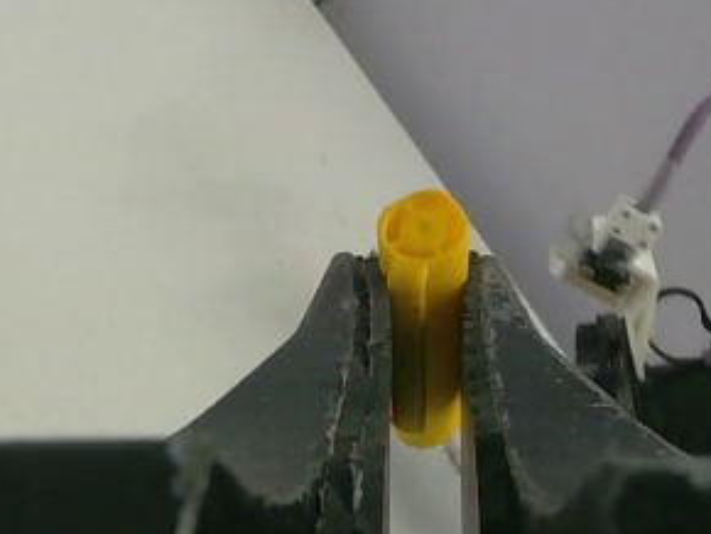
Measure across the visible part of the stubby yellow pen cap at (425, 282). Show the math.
True size ≈ 3.8 cm
Endpoints: (425, 189), (425, 447)
Apparent size = 447 - 189 = 258 px
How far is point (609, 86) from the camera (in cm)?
84.5
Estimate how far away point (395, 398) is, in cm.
13.1
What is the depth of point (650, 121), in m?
0.829
